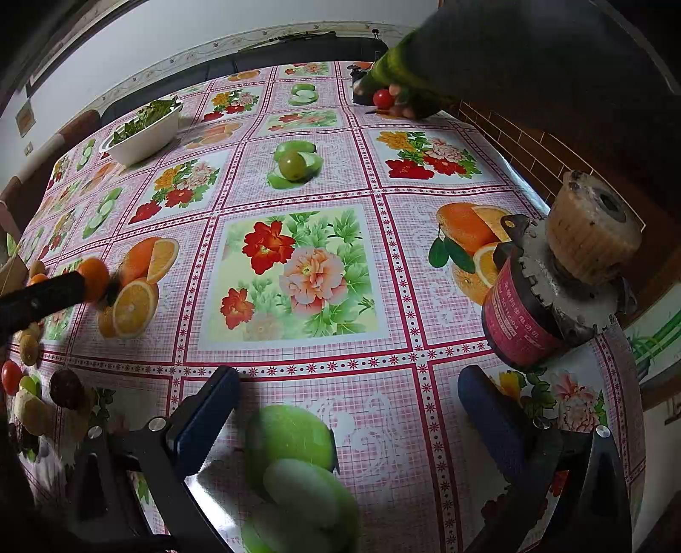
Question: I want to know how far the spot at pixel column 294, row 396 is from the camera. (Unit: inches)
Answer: Roughly 4 inches

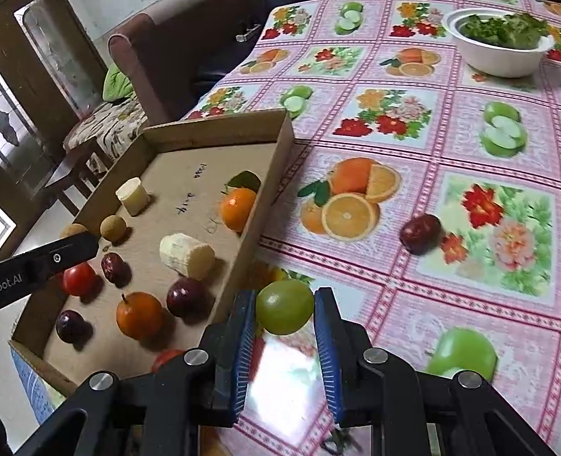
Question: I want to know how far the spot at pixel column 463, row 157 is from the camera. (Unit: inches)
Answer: Roughly 9 inches

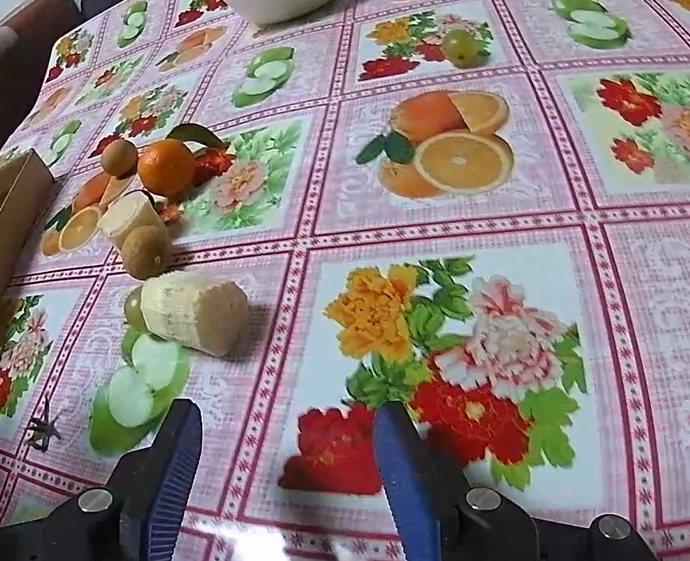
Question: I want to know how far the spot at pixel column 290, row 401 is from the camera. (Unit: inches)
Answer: Roughly 6 inches

